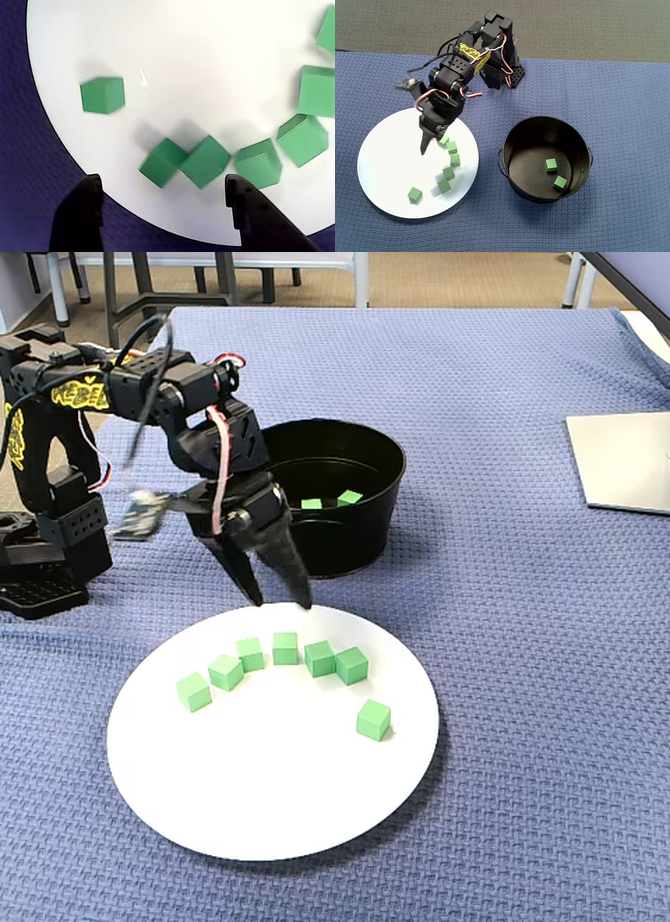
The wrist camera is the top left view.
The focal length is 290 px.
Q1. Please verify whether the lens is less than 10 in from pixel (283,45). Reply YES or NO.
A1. YES.

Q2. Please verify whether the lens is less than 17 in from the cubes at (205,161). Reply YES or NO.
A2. YES.

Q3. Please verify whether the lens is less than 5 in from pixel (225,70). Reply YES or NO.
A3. NO.

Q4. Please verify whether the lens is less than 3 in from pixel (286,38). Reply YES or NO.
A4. NO.

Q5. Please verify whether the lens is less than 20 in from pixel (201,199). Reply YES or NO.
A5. YES.

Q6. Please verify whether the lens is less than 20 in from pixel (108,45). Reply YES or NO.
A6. YES.

